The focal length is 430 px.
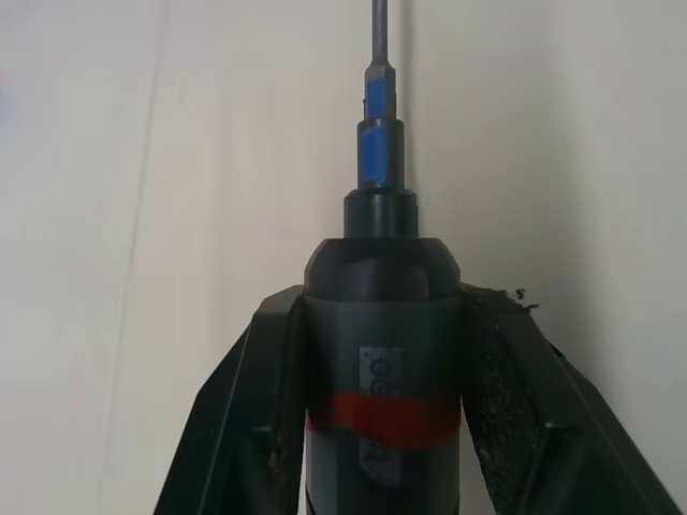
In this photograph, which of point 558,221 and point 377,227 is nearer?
point 377,227

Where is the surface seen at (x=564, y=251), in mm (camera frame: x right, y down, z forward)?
(62, -2, 119)

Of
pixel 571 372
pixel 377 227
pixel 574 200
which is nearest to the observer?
pixel 571 372

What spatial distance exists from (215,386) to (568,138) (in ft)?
0.378

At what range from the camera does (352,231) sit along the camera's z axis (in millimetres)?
87

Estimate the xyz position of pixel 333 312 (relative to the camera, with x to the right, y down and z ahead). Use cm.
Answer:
(-0.2, 1.0, 8.0)

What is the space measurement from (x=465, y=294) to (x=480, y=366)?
1.5 centimetres

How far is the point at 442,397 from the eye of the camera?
79 millimetres

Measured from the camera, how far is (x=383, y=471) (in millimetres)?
78

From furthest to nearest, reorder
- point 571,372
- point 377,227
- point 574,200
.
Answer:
1. point 574,200
2. point 377,227
3. point 571,372

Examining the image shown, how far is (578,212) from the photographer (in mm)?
119

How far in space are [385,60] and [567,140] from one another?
0.060m

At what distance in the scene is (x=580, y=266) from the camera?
0.117m

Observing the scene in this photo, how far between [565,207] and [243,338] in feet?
0.319

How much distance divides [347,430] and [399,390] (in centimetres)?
1.3

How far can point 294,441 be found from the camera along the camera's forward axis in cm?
7.1

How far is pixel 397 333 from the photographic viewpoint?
0.248 feet

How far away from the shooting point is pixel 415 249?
3.20 inches

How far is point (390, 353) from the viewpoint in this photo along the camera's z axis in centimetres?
7.6

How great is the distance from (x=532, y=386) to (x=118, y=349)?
18.7 cm

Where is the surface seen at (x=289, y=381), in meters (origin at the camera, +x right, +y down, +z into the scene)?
(-0.009, 0.020, 0.068)

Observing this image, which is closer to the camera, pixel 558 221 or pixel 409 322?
pixel 409 322

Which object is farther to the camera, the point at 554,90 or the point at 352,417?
the point at 554,90
